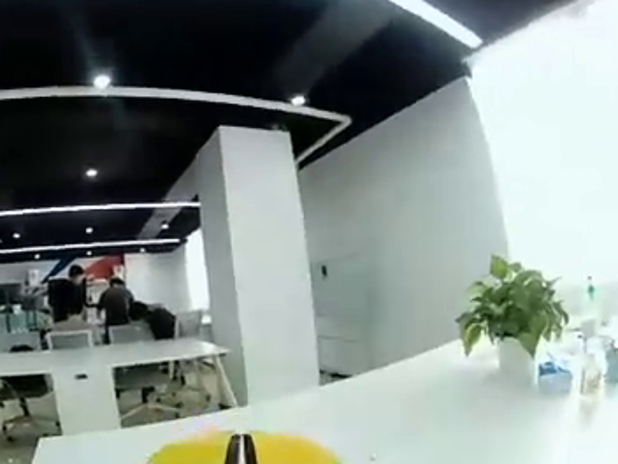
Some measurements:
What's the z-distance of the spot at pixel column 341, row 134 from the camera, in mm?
3764 mm.
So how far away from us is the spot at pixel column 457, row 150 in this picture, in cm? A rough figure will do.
275 cm.
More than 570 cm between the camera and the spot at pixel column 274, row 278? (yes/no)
No.
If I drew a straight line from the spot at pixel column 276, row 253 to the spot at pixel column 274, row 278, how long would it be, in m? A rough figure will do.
0.20 m.
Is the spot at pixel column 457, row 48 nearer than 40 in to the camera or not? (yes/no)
No.
